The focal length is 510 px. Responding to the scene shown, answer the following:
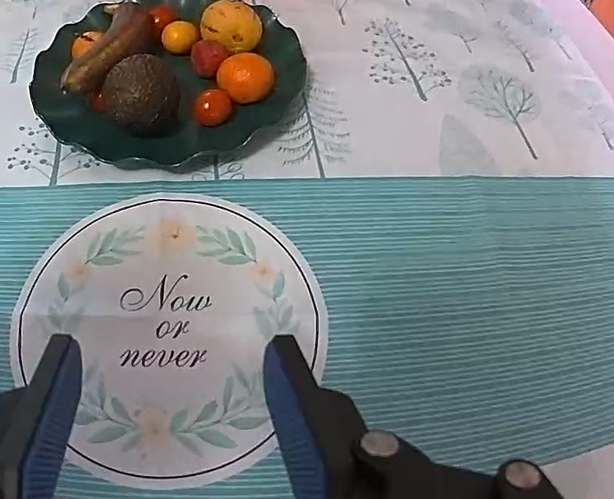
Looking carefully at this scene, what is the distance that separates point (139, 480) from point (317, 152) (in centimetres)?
27.1

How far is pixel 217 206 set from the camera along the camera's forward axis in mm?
357

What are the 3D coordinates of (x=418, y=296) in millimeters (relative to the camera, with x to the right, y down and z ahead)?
(78, 32, 341)

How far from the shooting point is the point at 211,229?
0.346m

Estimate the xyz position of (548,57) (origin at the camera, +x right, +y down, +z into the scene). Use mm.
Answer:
(302, -213, 520)

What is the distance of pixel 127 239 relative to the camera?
1.089ft

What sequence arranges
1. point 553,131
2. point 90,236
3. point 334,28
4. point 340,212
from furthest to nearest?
point 334,28, point 553,131, point 340,212, point 90,236

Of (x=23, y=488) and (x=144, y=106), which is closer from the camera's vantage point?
(x=23, y=488)

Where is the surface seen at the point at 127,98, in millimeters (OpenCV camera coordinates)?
(-126, -109, 332)

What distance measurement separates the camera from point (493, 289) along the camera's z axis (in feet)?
1.156

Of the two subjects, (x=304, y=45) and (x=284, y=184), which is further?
(x=304, y=45)

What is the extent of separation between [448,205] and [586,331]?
15.2 centimetres

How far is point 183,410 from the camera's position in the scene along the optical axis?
0.919 feet

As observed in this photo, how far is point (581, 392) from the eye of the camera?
1.046 ft

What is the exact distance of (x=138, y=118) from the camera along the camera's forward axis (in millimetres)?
341

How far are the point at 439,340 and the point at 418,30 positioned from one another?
0.347 meters

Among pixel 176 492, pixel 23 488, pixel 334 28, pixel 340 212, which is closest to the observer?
pixel 23 488

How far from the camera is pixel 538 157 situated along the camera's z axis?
43.0 cm

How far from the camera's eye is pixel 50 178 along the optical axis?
0.349 meters

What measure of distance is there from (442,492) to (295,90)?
0.363 metres

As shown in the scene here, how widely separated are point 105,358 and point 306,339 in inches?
4.97

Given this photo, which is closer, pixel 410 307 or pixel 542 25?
pixel 410 307

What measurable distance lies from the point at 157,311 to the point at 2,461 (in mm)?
246
